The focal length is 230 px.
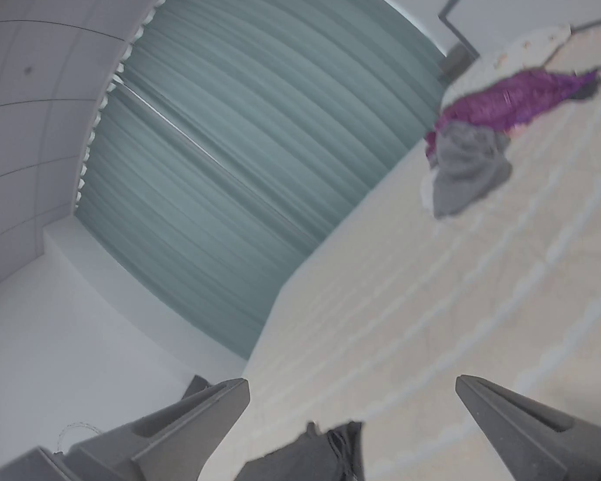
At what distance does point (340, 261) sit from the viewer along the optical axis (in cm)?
80.9

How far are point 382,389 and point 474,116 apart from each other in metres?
0.55

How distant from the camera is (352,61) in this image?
131.0cm

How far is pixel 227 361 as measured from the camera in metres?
2.27

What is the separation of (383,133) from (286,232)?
3.366 feet

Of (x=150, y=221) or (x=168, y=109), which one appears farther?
(x=150, y=221)

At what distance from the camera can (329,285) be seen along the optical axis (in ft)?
2.35

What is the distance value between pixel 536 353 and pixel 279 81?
181.8 centimetres

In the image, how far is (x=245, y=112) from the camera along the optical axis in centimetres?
155.5

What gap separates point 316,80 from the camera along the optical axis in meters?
1.40

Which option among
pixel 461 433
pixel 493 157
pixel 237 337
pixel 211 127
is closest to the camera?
pixel 461 433

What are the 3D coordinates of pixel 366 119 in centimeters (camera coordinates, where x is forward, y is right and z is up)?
(143.0, 42.1, 83.6)

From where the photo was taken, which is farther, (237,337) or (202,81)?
(237,337)

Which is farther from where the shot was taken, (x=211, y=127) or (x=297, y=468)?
(x=211, y=127)

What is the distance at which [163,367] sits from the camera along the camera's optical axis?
80.98 inches

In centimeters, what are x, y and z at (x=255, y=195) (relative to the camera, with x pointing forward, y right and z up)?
(175.5, -35.0, 34.7)

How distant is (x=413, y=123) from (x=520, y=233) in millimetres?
1512

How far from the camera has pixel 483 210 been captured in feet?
0.96

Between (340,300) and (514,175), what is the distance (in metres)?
0.47

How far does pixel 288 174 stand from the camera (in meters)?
1.66

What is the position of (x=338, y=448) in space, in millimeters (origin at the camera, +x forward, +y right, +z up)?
(202, 35, -246)

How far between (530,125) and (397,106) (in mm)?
1264

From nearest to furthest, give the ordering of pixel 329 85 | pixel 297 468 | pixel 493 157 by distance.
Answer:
pixel 297 468, pixel 493 157, pixel 329 85
